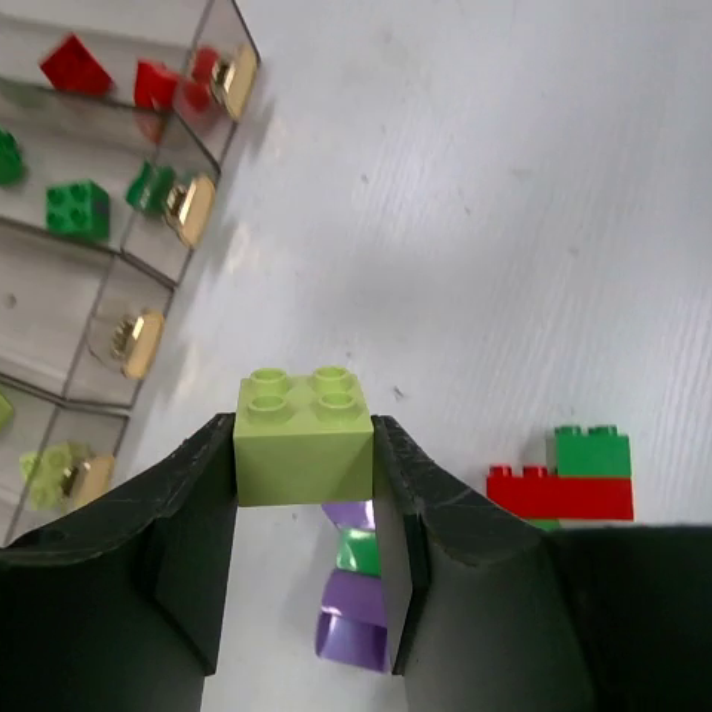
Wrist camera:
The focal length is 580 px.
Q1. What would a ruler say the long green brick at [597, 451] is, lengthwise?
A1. It measures roughly 1.4 inches.

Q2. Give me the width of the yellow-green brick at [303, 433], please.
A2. About 1.2 inches across.

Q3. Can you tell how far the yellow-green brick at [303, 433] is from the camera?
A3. The depth is 5.1 inches.

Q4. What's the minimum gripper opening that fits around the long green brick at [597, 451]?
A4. I'd estimate 0.8 inches.

